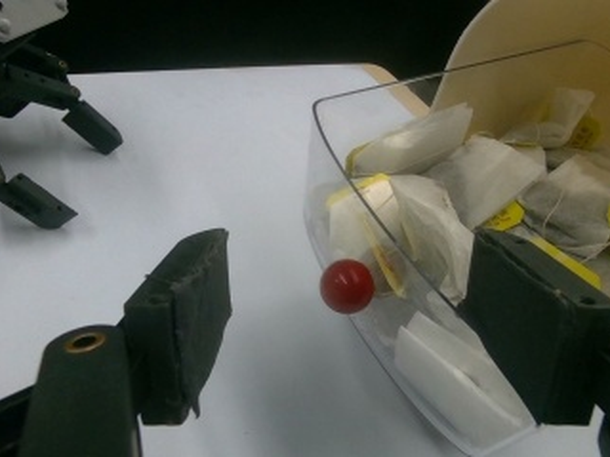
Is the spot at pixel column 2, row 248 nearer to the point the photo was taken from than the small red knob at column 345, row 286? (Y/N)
N
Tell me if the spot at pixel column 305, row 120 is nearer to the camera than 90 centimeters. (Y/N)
Y
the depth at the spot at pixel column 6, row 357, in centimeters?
approximately 20.9 centimeters
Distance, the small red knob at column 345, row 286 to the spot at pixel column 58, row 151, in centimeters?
approximately 29.0 centimeters
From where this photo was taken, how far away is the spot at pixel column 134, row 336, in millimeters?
approximately 69 millimeters
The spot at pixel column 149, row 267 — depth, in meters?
approximately 0.264 meters
